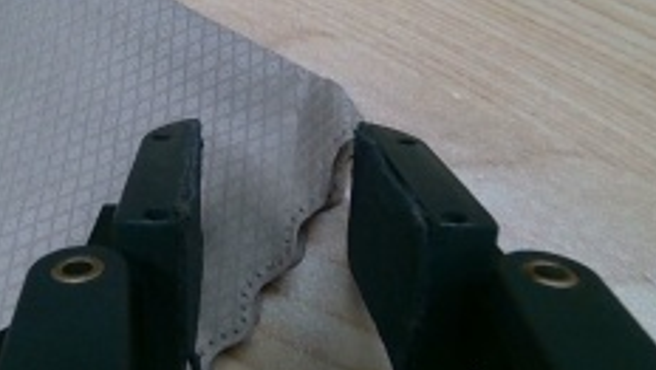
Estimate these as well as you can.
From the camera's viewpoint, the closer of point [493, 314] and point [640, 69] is point [493, 314].
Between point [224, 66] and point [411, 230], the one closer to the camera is point [411, 230].
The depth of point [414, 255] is 0.08 m.
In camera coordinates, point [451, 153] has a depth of 0.12 m.
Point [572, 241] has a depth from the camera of 0.12 m.
